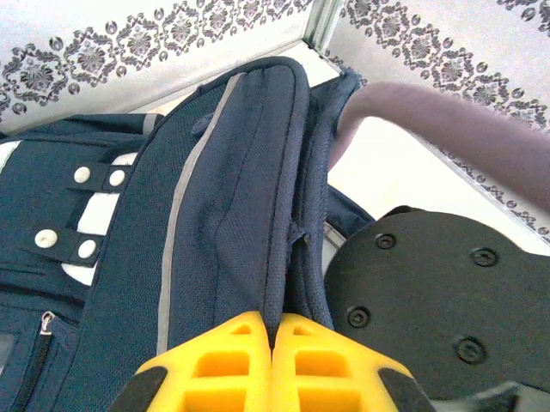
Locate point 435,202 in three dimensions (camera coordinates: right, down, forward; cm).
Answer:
(22.9, -0.9, 46.5)

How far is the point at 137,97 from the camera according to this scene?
1.476ft

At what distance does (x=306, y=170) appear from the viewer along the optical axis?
0.107 m

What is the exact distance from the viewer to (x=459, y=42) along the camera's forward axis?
1.557 feet

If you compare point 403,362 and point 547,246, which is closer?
point 403,362

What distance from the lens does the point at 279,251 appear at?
0.093m

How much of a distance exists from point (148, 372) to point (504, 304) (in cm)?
8.5

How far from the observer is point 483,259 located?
0.094 m

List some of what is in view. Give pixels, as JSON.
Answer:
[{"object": "purple cable", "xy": [447, 120]}]

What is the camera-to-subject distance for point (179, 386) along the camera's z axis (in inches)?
2.29

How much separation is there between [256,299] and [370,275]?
1.44 inches

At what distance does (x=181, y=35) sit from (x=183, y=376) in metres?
0.461

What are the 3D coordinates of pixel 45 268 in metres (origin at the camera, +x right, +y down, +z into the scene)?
(-0.181, 0.048, 0.270)

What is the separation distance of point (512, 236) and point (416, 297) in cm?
47.0

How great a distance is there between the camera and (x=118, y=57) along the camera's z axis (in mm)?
393

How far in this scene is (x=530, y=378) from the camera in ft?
0.243

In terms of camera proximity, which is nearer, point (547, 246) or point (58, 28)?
point (58, 28)

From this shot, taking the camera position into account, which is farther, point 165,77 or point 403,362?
point 165,77
